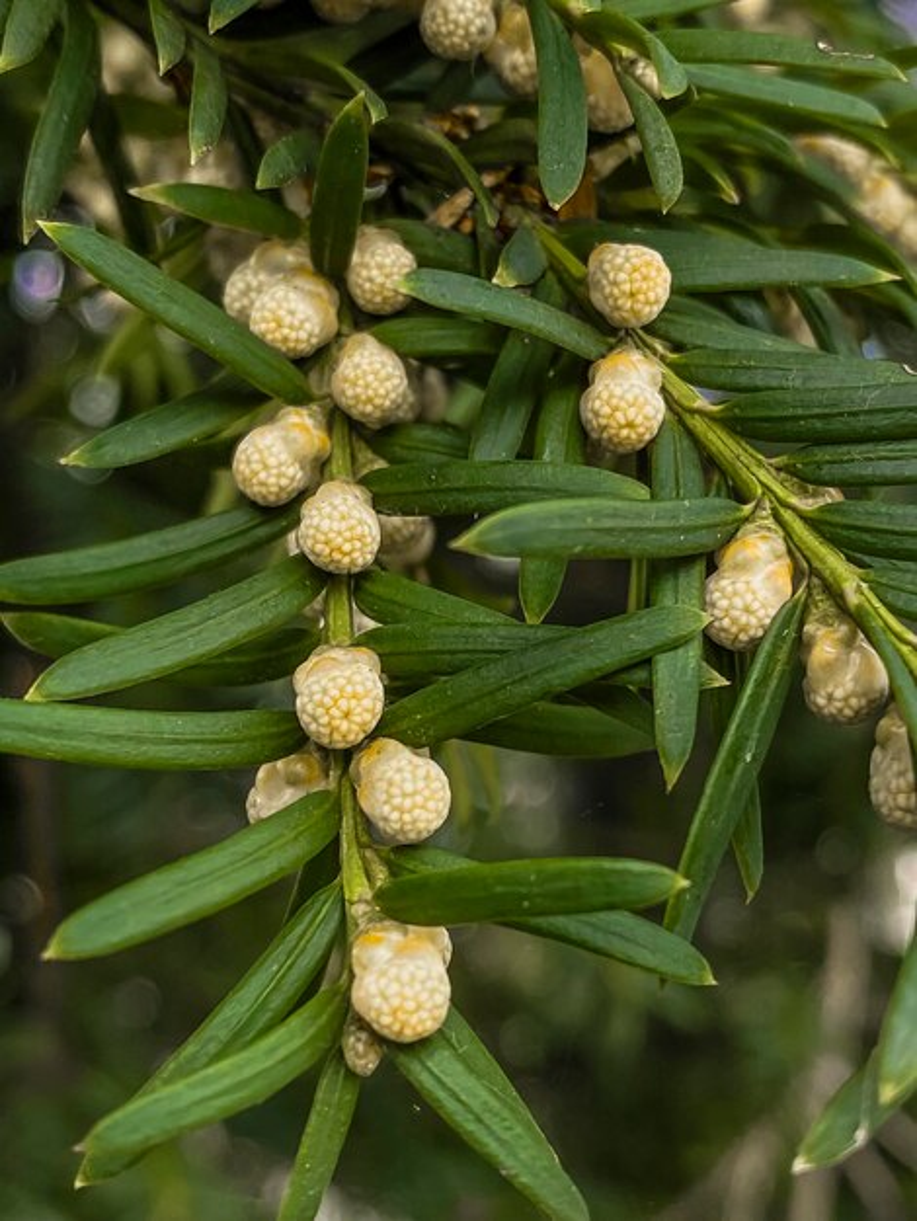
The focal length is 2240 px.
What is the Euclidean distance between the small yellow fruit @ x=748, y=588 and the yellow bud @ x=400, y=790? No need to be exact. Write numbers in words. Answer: two centimetres
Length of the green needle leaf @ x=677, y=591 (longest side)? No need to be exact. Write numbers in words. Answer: two centimetres
